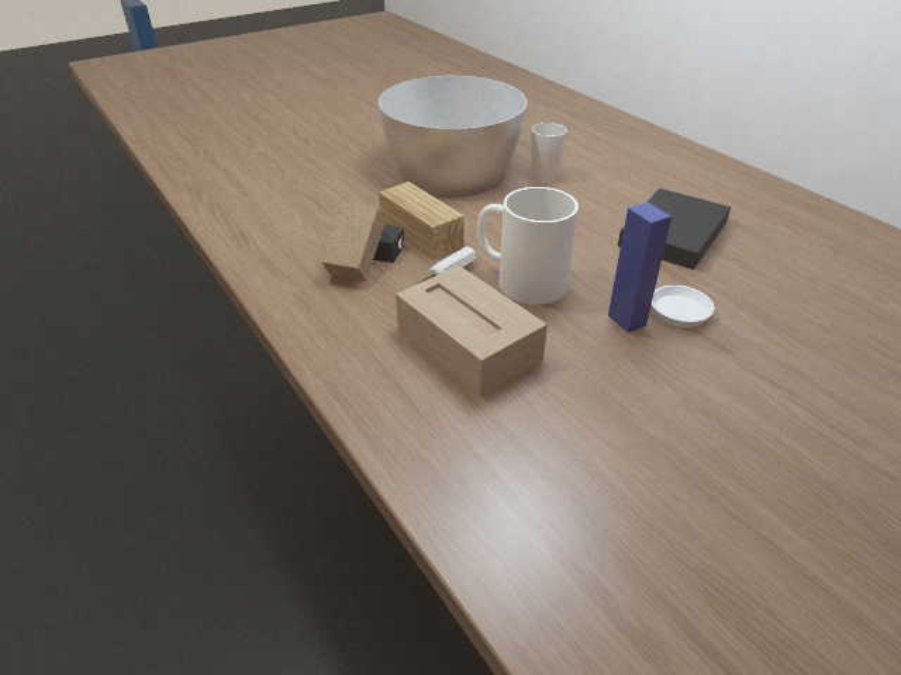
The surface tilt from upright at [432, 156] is 12 degrees.
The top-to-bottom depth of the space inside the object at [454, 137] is 110 millimeters.
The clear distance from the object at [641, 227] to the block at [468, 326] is 109 millimeters.
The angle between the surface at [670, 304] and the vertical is 89 degrees.
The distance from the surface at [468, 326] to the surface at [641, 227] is 202 millimeters.
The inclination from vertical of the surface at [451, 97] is 10 degrees.
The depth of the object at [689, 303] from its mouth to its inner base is 10 millimeters.
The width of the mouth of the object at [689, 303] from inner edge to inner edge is 67 millimeters.
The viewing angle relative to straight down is 51 degrees.
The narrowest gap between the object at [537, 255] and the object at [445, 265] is 19 millimeters.
